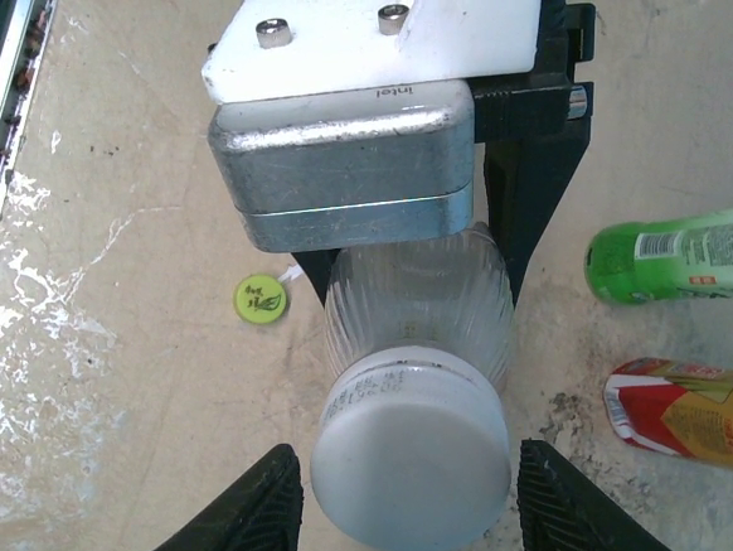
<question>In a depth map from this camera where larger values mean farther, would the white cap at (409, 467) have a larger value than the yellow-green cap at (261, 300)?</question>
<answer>No.</answer>
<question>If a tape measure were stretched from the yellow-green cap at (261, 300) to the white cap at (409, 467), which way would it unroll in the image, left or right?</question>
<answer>Right.</answer>
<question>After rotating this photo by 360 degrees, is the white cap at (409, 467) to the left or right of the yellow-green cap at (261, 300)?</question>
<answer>Right.</answer>
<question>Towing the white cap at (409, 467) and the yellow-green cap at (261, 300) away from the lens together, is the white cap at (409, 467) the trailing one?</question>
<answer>Yes.</answer>
